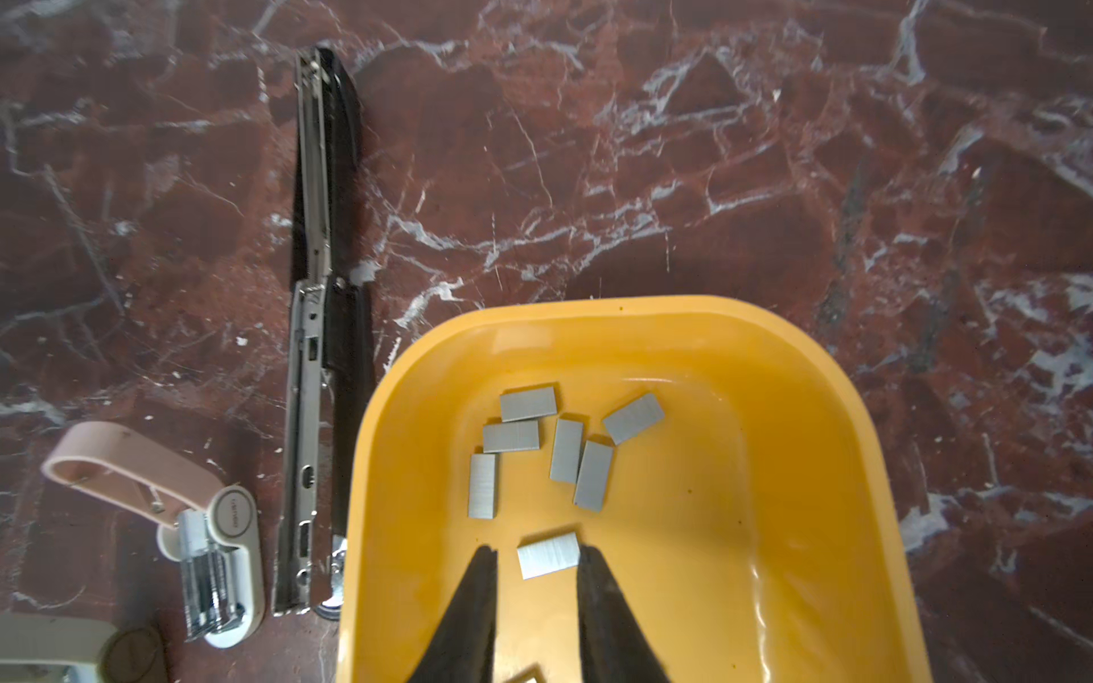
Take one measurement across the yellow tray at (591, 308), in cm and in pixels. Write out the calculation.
True size ≈ 16.5 cm
Opposite edges: (350, 489), (890, 489)
Apparent size = 890 - 350 = 540 px
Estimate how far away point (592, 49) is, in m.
0.237
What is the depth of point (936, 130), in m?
0.201
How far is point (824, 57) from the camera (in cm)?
21.7
